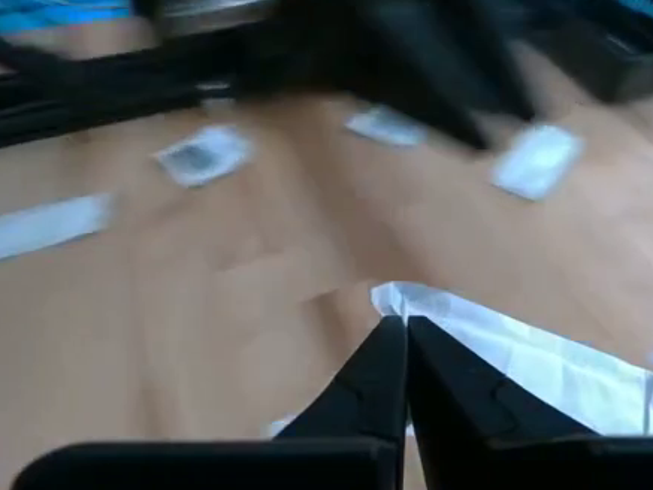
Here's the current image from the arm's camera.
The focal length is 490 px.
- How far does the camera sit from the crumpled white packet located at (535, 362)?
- 0.256 m
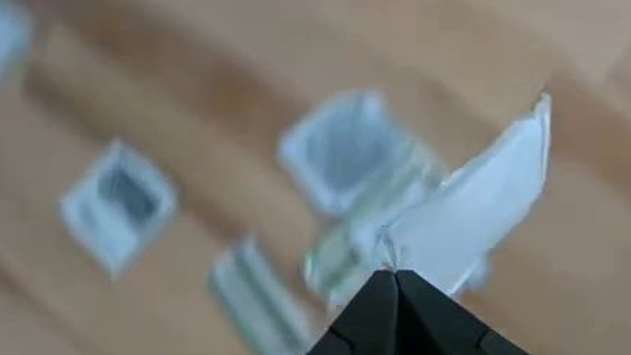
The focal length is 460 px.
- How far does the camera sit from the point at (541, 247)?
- 0.209 m
